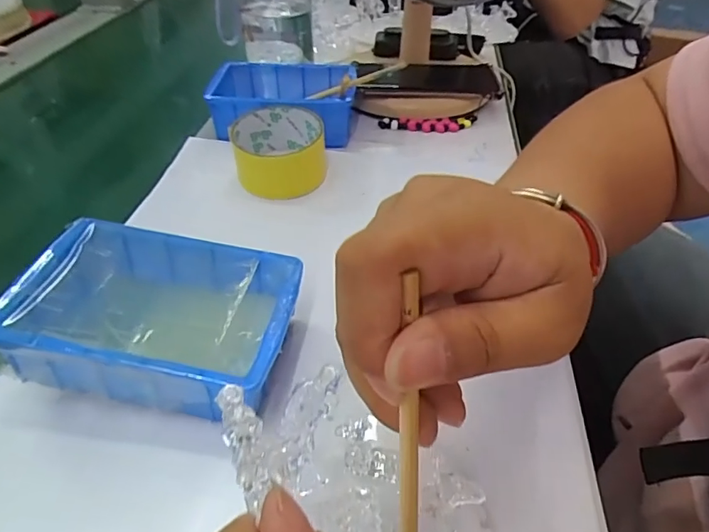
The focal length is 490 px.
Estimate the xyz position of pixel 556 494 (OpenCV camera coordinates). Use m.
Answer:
(0.100, 0.112, 0.242)

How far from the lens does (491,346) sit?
129mm

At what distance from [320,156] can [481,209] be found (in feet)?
1.028

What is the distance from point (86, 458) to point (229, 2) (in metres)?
0.457

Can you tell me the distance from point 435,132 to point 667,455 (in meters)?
0.364

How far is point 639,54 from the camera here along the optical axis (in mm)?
1139

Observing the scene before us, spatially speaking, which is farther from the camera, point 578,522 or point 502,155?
point 502,155

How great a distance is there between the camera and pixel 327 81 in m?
0.544

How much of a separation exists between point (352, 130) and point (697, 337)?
39.4cm

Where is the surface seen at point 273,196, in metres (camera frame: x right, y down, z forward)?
(-0.073, -0.063, 0.440)

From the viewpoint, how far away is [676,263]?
0.467m

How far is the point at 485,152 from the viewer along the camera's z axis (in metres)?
0.496

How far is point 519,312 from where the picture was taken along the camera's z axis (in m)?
0.137

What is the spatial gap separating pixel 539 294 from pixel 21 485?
0.899ft

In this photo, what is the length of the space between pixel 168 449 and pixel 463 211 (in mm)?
215

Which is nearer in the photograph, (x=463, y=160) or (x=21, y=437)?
(x=21, y=437)

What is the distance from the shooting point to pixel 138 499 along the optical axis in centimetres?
24.8

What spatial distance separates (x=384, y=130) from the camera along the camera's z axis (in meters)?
0.535

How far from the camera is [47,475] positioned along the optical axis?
25.7 cm

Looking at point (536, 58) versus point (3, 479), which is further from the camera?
point (536, 58)

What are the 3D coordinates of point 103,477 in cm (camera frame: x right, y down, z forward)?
(-13.0, 11.0, 25.6)

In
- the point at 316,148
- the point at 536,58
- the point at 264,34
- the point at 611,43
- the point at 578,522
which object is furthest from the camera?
the point at 611,43

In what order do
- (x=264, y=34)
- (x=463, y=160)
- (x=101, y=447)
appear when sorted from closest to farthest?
(x=101, y=447) < (x=463, y=160) < (x=264, y=34)
